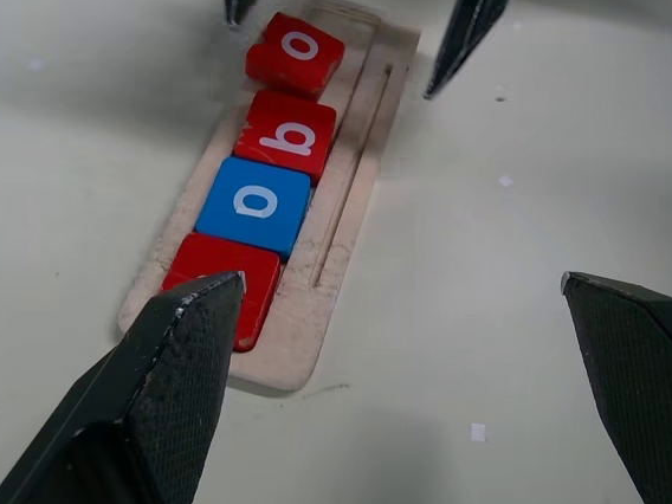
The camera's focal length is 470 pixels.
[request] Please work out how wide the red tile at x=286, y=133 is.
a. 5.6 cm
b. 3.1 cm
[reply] b
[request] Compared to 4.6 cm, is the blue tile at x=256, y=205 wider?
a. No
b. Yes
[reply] a
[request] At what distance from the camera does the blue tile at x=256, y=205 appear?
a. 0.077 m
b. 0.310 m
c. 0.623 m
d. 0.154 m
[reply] d
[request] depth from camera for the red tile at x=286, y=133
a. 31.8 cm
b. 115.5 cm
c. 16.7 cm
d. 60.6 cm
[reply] c
